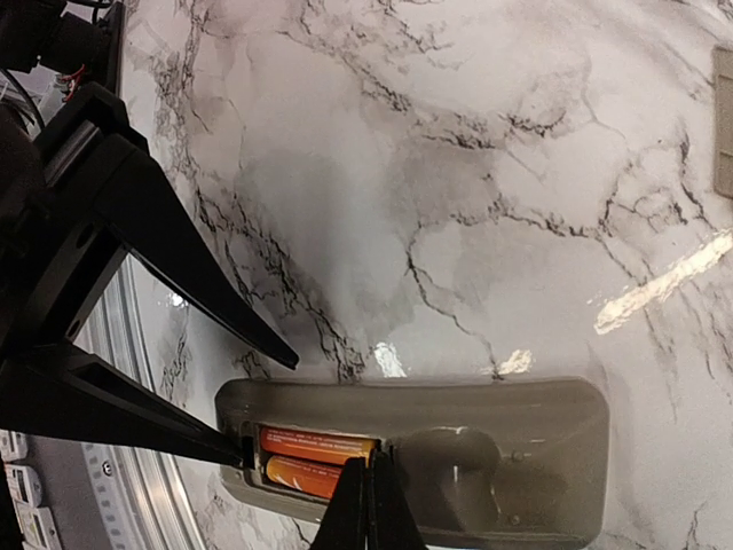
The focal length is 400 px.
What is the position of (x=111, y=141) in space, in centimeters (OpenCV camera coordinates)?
(-6.4, -3.4, 8.5)

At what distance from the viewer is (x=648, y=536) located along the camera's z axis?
7.5 centimetres

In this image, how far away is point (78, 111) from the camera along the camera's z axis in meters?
0.083

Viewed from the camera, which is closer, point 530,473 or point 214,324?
point 530,473

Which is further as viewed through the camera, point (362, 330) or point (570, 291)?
point (362, 330)

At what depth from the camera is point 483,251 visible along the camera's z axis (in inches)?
4.52

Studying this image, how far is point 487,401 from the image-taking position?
0.091 meters

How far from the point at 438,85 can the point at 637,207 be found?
8.0cm

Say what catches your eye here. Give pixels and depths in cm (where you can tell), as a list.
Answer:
- remote (515, 435): 8.4 cm
- batteries (315, 445): 10.9 cm
- cover plate (724, 120)

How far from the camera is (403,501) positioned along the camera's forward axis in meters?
0.071

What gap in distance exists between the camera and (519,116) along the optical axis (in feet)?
0.372

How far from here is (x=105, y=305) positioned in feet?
0.731

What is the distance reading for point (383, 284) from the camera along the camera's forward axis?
129 mm

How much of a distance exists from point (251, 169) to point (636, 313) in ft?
0.519

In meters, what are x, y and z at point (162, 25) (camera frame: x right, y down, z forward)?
(-0.164, -0.207, 0.259)

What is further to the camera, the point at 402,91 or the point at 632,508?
the point at 402,91

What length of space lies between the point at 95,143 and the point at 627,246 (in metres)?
0.151

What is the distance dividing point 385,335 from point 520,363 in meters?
0.044
